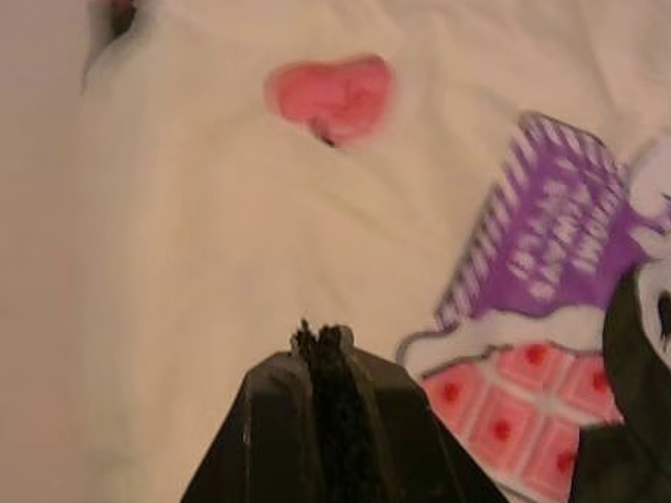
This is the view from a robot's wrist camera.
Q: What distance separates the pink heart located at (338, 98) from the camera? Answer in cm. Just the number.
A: 33.9
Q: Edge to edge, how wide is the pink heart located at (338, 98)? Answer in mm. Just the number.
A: 62
